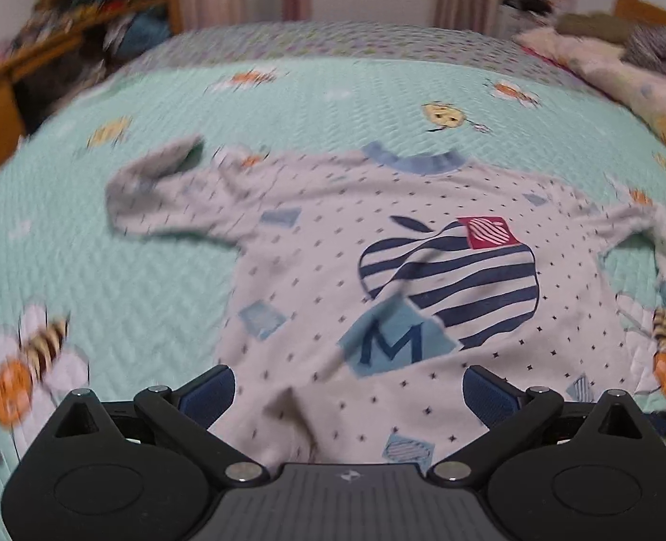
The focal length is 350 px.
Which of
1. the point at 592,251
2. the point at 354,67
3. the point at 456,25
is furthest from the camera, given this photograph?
the point at 456,25

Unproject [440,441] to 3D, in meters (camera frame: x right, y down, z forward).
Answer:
(0.064, 0.103, 0.189)

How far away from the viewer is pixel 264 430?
0.593 ft

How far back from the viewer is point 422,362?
0.732 ft

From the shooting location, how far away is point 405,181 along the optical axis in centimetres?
35.5

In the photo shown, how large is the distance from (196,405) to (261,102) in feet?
1.854

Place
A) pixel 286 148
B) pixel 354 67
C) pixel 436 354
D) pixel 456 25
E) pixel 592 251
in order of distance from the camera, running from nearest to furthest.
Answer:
1. pixel 436 354
2. pixel 592 251
3. pixel 286 148
4. pixel 354 67
5. pixel 456 25

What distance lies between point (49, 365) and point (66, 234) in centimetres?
18.1

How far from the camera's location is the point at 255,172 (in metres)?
0.373

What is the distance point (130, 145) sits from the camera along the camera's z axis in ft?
1.534

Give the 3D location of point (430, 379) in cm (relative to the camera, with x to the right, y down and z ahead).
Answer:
(6.2, 7.0, 21.5)

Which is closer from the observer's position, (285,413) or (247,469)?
(247,469)

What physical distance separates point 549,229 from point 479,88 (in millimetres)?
493

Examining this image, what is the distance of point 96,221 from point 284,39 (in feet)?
3.164

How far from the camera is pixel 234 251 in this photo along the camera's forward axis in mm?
300

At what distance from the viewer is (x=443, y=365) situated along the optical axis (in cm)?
22.0

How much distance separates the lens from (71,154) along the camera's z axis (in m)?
0.472

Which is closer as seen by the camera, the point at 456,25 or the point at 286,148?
the point at 286,148

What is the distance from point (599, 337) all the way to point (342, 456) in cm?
22.2

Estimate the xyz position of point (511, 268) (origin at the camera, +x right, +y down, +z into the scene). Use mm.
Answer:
(151, -3, 276)

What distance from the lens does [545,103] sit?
25.04 inches

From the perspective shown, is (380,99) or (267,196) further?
(380,99)

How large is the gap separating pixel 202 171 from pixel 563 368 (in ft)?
1.326
